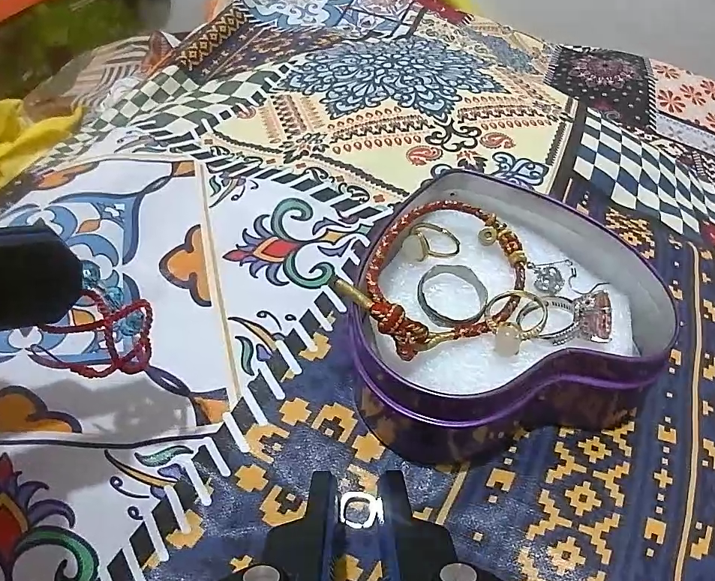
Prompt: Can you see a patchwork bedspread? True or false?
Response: True.

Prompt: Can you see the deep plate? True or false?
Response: False.

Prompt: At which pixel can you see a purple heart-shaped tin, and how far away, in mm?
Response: [514, 396], 94 millimeters

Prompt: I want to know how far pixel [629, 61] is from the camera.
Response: About 466 millimeters.

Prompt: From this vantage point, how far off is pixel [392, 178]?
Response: About 183 millimeters.

